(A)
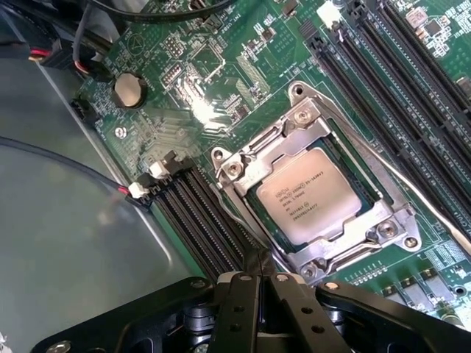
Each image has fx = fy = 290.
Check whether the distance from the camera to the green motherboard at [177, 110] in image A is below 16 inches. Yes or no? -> yes
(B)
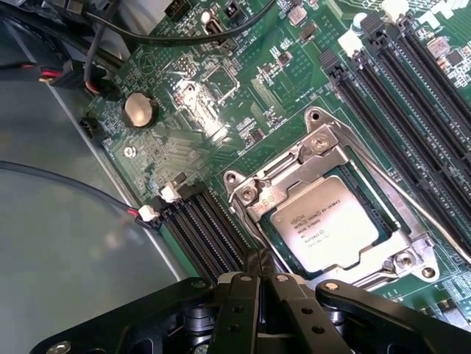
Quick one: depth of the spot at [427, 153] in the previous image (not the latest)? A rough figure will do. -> ~5 inches
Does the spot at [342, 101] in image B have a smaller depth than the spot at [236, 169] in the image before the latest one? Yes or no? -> yes
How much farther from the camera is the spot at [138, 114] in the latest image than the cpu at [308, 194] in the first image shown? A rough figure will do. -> 1 inch
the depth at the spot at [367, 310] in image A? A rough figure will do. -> ~3 inches
